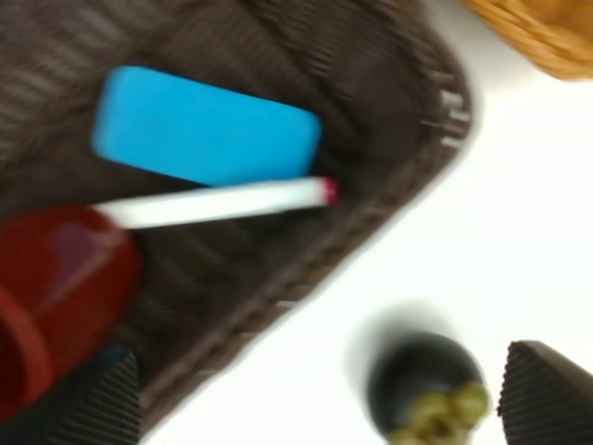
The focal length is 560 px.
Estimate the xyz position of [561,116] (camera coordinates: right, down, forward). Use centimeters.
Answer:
(14.2, -5.5, 30.2)

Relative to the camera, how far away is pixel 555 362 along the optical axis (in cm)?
9.8

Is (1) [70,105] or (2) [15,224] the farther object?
(1) [70,105]

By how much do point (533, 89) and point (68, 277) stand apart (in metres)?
0.25

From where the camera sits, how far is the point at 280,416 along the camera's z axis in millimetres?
325

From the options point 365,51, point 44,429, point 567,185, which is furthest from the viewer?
point 567,185

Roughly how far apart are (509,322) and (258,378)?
0.470 ft

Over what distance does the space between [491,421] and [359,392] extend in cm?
7.3

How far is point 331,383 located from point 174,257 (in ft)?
0.37

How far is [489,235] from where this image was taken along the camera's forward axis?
1.015 ft

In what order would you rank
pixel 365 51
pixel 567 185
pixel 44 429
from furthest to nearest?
pixel 567 185
pixel 365 51
pixel 44 429

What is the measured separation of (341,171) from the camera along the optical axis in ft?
0.96

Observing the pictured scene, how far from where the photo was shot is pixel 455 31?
306mm

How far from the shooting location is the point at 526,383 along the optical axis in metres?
0.10

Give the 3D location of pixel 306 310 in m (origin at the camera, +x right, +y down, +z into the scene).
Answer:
(0.006, 0.051, 0.320)

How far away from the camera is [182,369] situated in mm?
215

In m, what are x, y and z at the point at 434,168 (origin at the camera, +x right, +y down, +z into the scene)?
(0.050, -0.019, 0.205)

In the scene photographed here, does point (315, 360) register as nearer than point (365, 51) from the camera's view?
No

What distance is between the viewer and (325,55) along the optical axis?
0.932 feet

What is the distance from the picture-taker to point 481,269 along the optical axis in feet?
1.02

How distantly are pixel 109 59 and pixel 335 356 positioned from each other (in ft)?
0.67

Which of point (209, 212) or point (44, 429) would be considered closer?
point (44, 429)

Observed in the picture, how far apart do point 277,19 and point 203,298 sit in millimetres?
152
